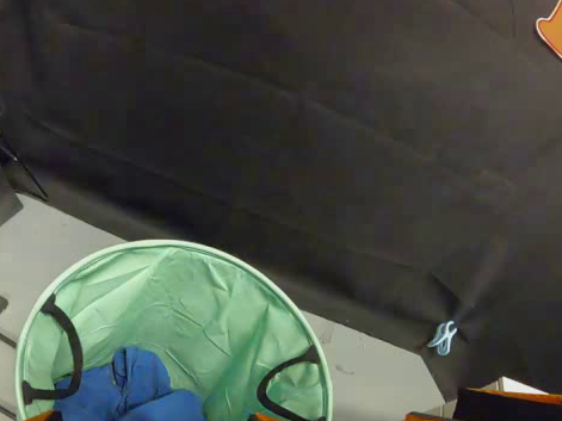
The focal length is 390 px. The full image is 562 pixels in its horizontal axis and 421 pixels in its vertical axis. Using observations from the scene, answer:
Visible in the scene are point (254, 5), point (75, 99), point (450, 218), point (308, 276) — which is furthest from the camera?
point (308, 276)

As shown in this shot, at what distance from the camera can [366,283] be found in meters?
1.090

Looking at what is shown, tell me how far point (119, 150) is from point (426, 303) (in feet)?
3.357

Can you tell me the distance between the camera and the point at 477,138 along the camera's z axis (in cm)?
73.6

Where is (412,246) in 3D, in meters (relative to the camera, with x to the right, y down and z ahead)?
(0.353, 0.094, 0.968)

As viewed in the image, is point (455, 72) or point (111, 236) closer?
point (455, 72)

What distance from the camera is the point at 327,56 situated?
64.5cm

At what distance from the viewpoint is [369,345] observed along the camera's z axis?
1263 mm

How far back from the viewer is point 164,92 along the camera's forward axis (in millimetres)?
708

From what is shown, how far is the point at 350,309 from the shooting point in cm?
118.4

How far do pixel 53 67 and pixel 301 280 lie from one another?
908 millimetres

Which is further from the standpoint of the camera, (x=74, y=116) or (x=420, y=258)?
(x=420, y=258)

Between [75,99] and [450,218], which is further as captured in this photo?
[450,218]

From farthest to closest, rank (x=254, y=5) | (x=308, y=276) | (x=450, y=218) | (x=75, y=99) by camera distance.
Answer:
(x=308, y=276), (x=450, y=218), (x=75, y=99), (x=254, y=5)

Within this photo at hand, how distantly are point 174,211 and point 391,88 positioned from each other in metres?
0.619

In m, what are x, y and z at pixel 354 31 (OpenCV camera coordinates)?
(0.155, -0.356, 0.604)

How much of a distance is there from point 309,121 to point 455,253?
1.889ft

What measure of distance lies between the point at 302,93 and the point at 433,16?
323 millimetres

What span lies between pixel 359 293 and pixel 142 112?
0.833 meters

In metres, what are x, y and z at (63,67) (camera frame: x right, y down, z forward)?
(-0.423, -0.363, 0.659)

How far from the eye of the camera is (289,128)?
2.492 ft

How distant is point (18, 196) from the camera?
98.8 centimetres

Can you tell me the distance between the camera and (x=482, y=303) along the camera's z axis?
3.578 feet
